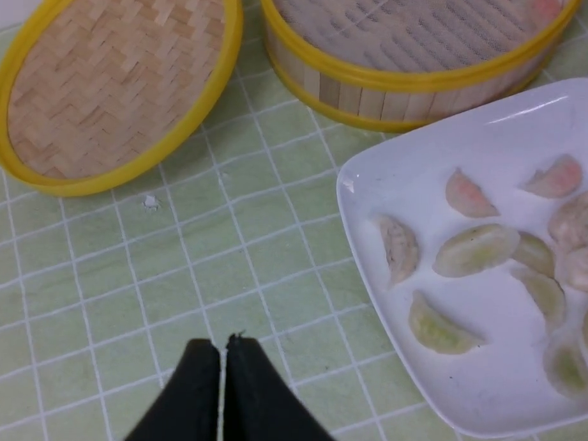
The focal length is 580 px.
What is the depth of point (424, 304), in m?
0.416
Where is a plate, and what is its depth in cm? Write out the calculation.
Location: (468, 384)
Edge pixels: (464, 112), (565, 422)
Span in pixels = √((565 − 464)² + (422 − 112)²) = 326 px
Actual span ≈ 23.6 cm
Distance = focal length × actual span / span in pixels = 580 × 23.6 / 326 = 42.0 cm
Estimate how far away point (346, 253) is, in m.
0.454
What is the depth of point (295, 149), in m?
0.495
